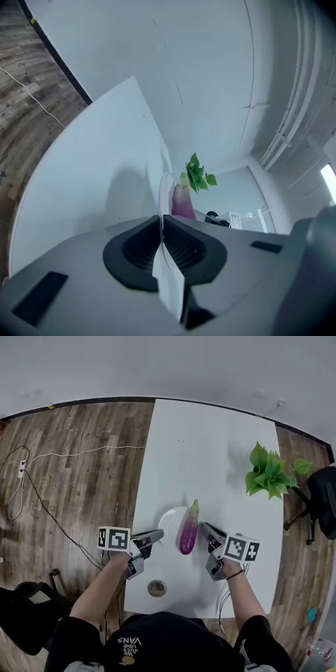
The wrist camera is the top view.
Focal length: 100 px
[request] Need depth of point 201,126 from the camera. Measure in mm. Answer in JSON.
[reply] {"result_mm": 1383}
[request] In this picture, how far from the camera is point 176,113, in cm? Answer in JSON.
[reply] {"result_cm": 118}
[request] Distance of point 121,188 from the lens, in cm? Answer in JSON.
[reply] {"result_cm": 13}
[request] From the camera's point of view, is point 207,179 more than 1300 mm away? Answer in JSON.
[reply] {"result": false}
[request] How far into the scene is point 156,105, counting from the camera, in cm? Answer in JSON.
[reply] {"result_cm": 107}
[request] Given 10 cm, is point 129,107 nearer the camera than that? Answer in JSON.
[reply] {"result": false}
